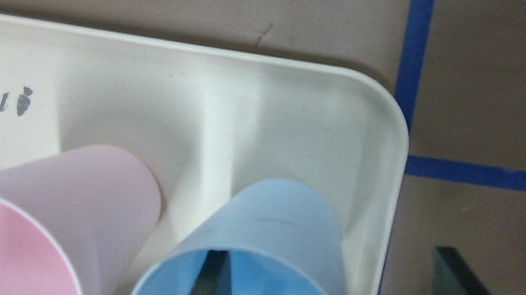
- What depth does the camera see the cup near (79, 209) at in cm?
= 15.7
- State the lateral offset of the cup near (79, 209) with respect to the gripper tips. Report lengths in cm. Use signs: + is right.
= -9.3
- In the camera on the hand, the cup near (79, 209) is how much up or down from the gripper center line in cm? Positive means up.
= 2.0
